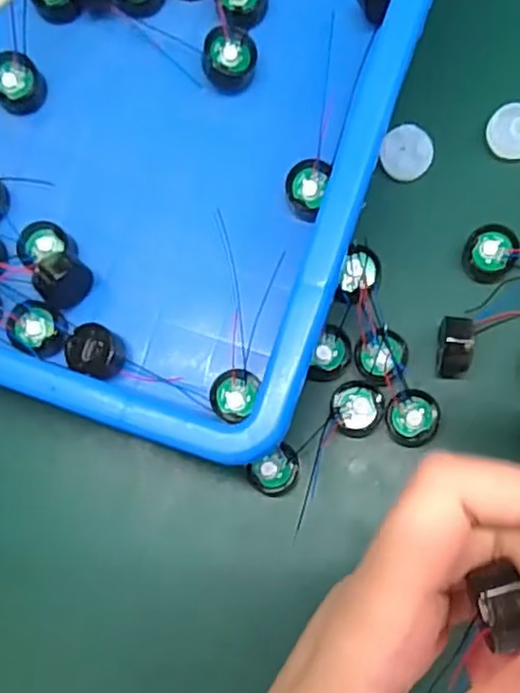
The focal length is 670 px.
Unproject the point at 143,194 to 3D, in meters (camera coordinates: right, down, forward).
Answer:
(-0.046, -0.059, 0.305)

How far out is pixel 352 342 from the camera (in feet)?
0.879

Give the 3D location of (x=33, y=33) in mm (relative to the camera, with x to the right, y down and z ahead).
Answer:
(-90, -124, 318)

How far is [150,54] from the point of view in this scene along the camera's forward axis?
31.4cm

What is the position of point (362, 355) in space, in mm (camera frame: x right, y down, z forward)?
(42, 7, 267)

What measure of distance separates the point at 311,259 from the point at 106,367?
98 millimetres

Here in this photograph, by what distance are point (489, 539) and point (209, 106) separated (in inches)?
8.77

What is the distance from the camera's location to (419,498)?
14.0 cm

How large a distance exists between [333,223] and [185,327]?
8.7cm

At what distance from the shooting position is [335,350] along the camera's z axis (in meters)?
0.268

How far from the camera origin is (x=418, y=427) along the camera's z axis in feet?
0.837

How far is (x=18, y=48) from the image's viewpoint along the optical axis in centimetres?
31.1

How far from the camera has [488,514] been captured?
137mm

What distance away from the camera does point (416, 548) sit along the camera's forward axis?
0.136m

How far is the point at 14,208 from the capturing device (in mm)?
305
